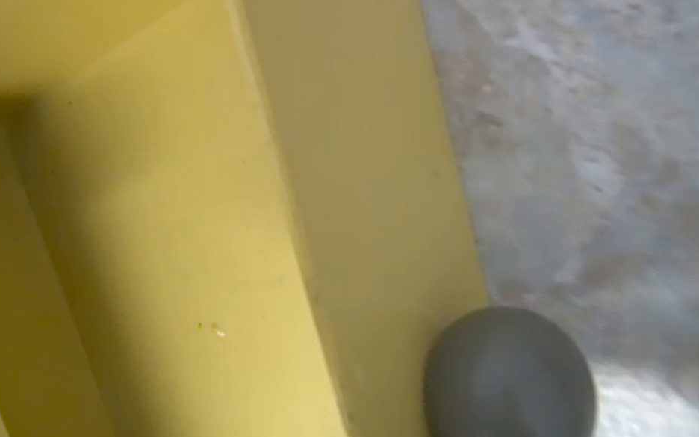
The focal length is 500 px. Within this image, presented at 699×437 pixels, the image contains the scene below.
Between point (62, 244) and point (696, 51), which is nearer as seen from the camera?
point (696, 51)

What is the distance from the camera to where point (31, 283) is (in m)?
0.208

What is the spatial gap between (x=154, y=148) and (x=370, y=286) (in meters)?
0.114

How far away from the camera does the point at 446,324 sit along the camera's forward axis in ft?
0.333

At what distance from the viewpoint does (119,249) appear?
7.59 inches

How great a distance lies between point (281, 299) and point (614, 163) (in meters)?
0.101

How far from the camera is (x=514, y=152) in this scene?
0.110 meters

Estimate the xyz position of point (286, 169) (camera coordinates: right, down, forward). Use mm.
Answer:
(-9, -6, 70)

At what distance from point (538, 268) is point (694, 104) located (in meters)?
0.042

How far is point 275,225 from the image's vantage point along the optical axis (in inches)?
5.96

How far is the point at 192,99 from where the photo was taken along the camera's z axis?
0.501 feet

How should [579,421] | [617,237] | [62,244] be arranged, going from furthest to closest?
[62,244] > [617,237] > [579,421]

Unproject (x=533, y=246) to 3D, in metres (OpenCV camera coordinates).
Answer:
(0.041, 0.006, 0.113)

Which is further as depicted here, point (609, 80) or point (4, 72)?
point (4, 72)

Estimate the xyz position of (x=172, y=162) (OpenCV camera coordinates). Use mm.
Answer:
(-59, -17, 165)

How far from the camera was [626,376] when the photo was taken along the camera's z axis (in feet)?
0.360

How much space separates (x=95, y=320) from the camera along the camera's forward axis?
214 mm

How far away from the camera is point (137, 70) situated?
0.160 meters

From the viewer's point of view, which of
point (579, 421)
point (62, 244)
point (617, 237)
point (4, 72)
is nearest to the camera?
point (579, 421)

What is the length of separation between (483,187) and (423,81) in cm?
2.7

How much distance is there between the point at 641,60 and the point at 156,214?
0.494 ft

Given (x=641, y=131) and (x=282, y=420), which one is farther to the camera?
(x=282, y=420)

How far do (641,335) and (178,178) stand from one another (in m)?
0.137
